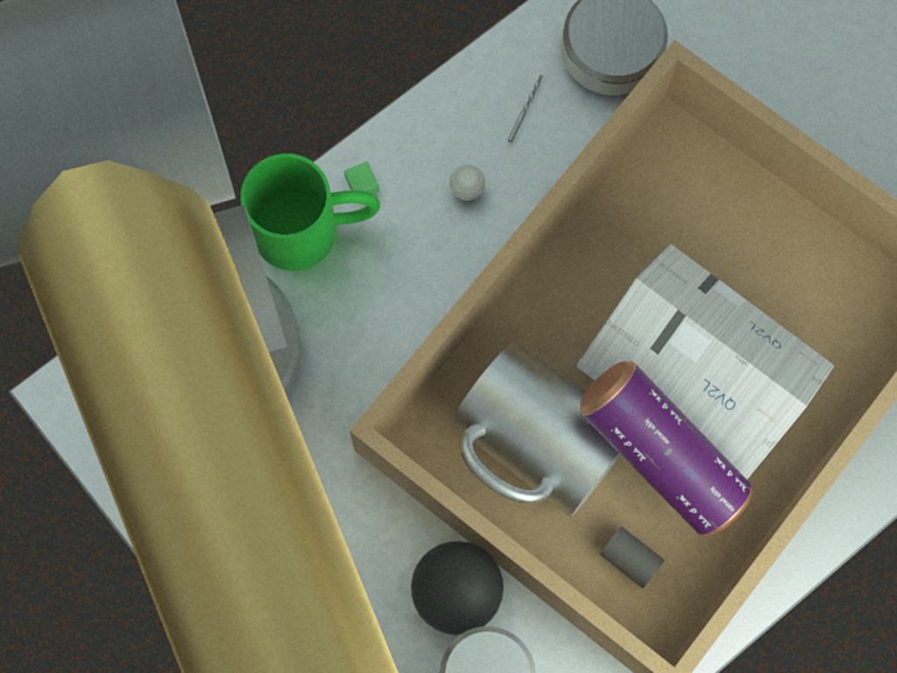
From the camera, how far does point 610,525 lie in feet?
4.20

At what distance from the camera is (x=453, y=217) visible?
134.6 centimetres

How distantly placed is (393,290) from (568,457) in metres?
0.21

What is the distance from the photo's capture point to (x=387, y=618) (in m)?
1.26

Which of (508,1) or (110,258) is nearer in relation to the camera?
(110,258)

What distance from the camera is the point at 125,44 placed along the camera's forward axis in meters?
0.66

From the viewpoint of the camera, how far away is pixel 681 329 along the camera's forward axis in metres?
1.21

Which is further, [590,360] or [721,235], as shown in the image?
[721,235]

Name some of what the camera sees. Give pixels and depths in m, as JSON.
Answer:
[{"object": "block", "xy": [362, 178], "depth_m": 1.339}]

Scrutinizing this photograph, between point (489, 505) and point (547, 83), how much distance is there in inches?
13.95

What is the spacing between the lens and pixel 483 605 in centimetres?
120.8

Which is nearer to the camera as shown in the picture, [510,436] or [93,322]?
[93,322]

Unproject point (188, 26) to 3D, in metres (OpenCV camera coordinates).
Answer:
(-0.338, -0.404, 2.176)

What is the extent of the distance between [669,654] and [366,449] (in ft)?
0.90

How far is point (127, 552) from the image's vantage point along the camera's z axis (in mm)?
1998

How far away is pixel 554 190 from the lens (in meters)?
1.27

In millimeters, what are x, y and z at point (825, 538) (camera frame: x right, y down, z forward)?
(290, 155, 1282)

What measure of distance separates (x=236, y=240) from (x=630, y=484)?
37.1 centimetres
